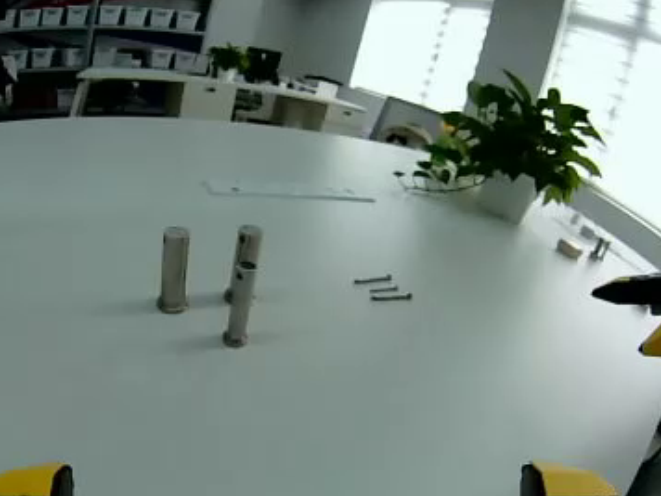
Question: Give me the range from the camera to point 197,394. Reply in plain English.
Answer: The range from the camera to point 197,394 is 22 cm.

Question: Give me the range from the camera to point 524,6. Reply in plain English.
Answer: The range from the camera to point 524,6 is 238 cm.

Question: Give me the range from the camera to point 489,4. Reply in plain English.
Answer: The range from the camera to point 489,4 is 276 cm.

